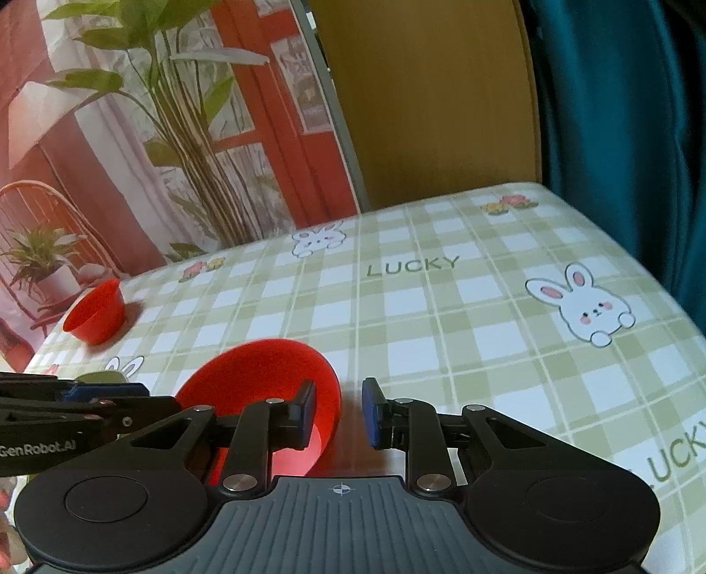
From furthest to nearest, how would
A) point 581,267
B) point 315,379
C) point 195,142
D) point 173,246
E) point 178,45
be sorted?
point 173,246, point 195,142, point 178,45, point 581,267, point 315,379

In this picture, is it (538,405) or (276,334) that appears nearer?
(538,405)

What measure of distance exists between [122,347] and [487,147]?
58.9cm

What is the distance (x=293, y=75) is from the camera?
0.367 metres

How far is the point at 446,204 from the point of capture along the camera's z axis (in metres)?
0.416

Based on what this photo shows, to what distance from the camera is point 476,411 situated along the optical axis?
0.281 feet

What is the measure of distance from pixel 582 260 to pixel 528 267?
6.2 cm

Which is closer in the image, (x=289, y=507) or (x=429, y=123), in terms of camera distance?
(x=289, y=507)

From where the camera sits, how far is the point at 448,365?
0.221 metres

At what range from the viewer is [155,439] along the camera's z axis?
6.9cm

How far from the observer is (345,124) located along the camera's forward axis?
42.1 centimetres

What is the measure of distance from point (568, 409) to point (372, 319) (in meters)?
0.174

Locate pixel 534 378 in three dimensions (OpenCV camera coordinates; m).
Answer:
(0.131, 0.047, 0.189)

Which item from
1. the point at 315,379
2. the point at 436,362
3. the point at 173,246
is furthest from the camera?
the point at 173,246

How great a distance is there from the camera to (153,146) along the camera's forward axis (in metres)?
0.428

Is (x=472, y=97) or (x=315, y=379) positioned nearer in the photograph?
(x=315, y=379)

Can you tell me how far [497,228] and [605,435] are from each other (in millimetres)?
260

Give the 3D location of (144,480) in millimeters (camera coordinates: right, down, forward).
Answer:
(-38, 34, 50)

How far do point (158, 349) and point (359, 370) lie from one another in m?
0.243

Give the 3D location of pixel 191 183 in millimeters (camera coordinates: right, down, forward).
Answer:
(-243, -207, 479)

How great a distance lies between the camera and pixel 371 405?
0.352ft

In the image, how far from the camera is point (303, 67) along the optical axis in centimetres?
35.8

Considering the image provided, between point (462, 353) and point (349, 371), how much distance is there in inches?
3.32
